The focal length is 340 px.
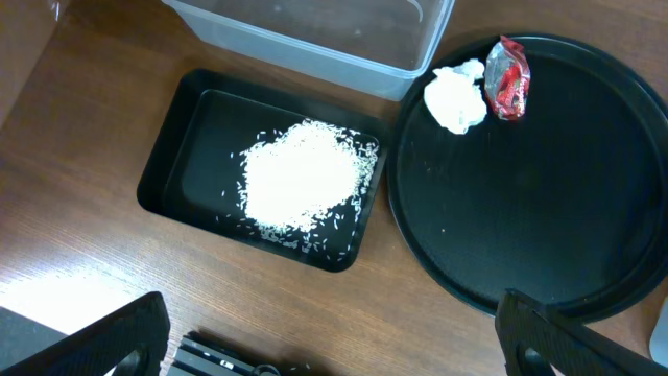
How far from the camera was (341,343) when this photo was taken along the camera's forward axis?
399mm

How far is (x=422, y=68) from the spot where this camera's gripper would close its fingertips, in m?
0.314

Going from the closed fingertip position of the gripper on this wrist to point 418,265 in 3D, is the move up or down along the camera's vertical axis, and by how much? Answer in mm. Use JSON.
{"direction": "down", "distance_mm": 60}

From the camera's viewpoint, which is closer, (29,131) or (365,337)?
(365,337)

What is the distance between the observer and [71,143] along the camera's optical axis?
17.59 inches

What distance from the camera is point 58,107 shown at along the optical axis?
455 mm

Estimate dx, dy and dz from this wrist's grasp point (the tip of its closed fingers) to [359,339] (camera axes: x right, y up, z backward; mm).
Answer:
(30, -145, -304)

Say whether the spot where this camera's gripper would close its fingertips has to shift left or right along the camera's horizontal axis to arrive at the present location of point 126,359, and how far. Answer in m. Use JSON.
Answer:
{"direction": "left", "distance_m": 0.049}

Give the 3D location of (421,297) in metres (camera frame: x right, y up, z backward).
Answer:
(0.104, -0.130, -0.406)

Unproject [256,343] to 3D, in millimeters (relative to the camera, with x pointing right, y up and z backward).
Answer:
(-93, -183, -400)

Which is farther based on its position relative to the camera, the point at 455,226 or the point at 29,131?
the point at 29,131

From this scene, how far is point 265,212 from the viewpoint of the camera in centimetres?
42.6

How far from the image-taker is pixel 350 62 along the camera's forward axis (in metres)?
0.359

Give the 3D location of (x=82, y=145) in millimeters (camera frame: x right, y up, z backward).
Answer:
(-334, 57, -446)

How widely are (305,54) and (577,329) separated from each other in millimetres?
371

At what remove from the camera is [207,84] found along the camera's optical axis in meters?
0.443

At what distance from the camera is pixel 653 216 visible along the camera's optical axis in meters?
0.413

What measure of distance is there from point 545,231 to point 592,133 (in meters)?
0.144

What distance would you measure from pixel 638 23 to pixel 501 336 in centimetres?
58.0

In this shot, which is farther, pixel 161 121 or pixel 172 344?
pixel 161 121

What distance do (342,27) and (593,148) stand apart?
363 millimetres

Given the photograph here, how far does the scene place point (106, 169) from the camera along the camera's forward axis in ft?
1.443

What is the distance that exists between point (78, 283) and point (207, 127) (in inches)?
9.83

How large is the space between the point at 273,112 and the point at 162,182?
0.167m

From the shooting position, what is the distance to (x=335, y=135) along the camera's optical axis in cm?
43.9
